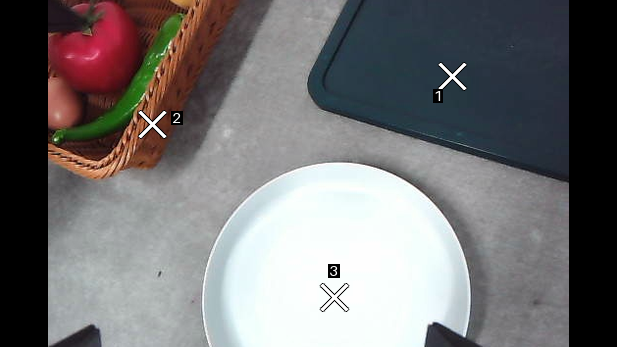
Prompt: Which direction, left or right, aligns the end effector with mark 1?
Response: right

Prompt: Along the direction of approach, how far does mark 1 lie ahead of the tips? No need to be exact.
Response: about 23 cm

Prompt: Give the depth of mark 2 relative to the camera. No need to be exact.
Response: about 38 cm

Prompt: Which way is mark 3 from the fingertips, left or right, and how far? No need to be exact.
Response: 5 cm to the right

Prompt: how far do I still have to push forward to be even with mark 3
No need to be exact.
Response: about 17 cm

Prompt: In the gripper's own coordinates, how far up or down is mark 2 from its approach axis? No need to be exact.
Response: 2 cm up

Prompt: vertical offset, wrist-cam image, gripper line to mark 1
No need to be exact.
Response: 6 cm up

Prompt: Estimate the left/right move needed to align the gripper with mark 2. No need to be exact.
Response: 9 cm to the left

